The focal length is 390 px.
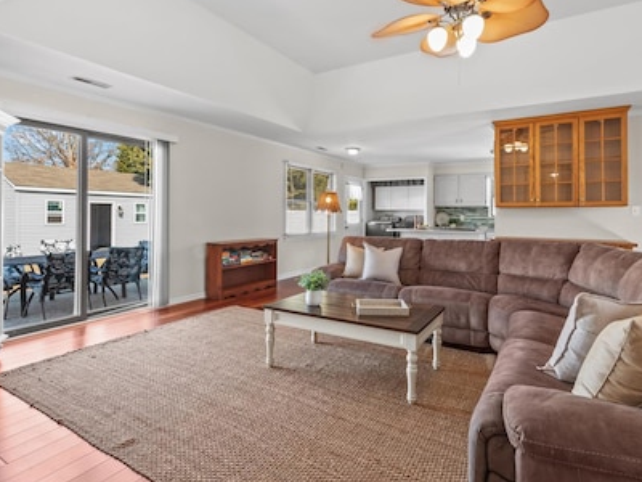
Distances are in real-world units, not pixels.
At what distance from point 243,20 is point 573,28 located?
318 cm

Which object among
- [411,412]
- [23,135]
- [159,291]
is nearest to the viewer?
[411,412]

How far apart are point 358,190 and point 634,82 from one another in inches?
238

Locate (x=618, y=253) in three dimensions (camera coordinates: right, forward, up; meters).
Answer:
(2.31, 2.90, -0.09)

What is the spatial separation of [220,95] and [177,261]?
2148mm

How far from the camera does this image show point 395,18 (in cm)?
361

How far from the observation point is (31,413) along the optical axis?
2.40 m

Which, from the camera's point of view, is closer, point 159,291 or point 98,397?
point 98,397

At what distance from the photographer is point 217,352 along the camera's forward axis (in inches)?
131

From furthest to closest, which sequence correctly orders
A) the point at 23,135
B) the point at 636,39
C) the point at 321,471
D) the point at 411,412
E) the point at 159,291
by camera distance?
the point at 159,291, the point at 23,135, the point at 636,39, the point at 411,412, the point at 321,471

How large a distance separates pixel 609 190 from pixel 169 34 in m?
4.78

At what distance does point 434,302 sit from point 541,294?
0.96m

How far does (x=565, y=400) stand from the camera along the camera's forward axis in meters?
1.27

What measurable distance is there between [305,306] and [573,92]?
132 inches

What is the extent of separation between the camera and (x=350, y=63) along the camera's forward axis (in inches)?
189

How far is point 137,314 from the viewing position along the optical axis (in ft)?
15.1

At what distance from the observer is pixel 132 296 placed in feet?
16.7

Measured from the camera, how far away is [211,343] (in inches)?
140

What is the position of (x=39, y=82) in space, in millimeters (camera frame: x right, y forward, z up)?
(-2598, 3719, 1480)

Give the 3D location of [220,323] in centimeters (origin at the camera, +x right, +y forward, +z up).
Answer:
(-102, 415, -85)

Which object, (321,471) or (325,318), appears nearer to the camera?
(321,471)

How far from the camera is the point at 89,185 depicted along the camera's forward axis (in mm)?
4306

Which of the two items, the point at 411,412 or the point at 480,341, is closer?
the point at 411,412
